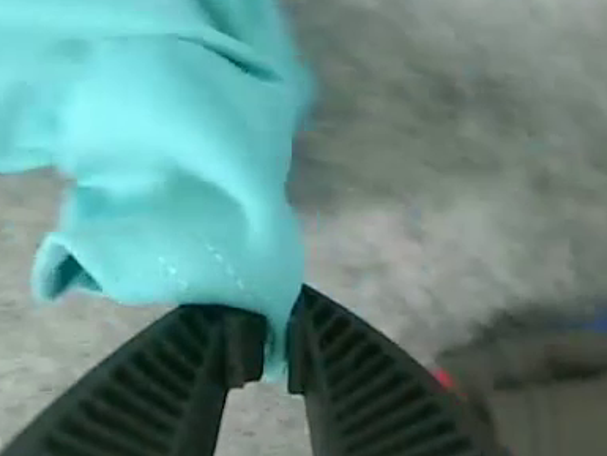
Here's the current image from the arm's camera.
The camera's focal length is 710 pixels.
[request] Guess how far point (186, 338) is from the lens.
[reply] 11.6 centimetres
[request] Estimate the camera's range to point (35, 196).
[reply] 24.0 centimetres
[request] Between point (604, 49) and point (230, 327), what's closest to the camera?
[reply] point (230, 327)
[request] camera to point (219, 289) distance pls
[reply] 12.8 centimetres
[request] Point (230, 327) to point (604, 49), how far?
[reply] 18.4 centimetres
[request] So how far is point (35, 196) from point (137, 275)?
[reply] 12.8 centimetres
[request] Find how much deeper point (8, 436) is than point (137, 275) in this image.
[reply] 13.6 centimetres
